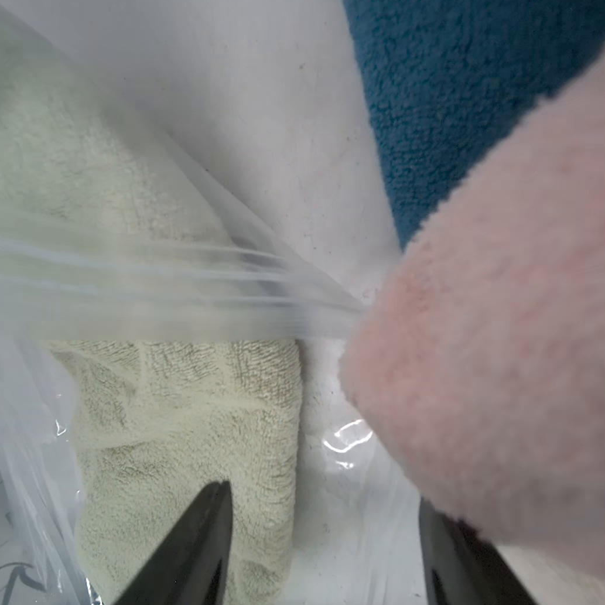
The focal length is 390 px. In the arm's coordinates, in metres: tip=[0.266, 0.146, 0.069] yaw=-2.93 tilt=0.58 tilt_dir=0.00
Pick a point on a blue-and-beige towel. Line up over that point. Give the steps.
Blue-and-beige towel: pixel (449, 48)
Spot straight below the gripper: (418, 383)
Offset right in the image ~ 0.005 m
Offset up in the image ~ 0.097 m
Image right, in the arm's axes = (cos(yaw), sin(yaw)) = (cos(-2.93), sin(-2.93)) = (-0.978, -0.210)
Image up, in the arm's axes = (-sin(yaw), cos(yaw)) = (0.210, -0.978)
Move = offset right * image right + offset up * image up = 0.005 * (-0.978, -0.210) + 0.097 * (0.210, -0.978) = (0.015, -0.096) m
Target = tip + move = (0.266, 0.146) + (0.015, -0.096) = (0.281, 0.050) m
Distance to move = sqrt(0.015**2 + (-0.096)**2) = 0.097 m
Lined up already (within 0.02 m)? 0.097 >= 0.02, so no
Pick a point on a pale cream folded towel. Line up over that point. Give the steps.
Pale cream folded towel: pixel (168, 413)
Spot straight below the gripper: (418, 383)
Offset right in the image ~ -0.114 m
Offset up in the image ~ -0.043 m
Image right, in the arm's axes = (cos(yaw), sin(yaw)) = (cos(-2.93), sin(-2.93)) = (-0.978, -0.210)
Image up, in the arm's axes = (-sin(yaw), cos(yaw)) = (0.210, -0.978)
Move = offset right * image right + offset up * image up = -0.114 * (-0.978, -0.210) + (-0.043) * (0.210, -0.978) = (0.102, 0.066) m
Target = tip + move = (0.266, 0.146) + (0.102, 0.066) = (0.368, 0.212) m
Distance to move = sqrt(0.102**2 + 0.066**2) = 0.121 m
Lined up already (within 0.02 m)? 0.121 >= 0.02, so no
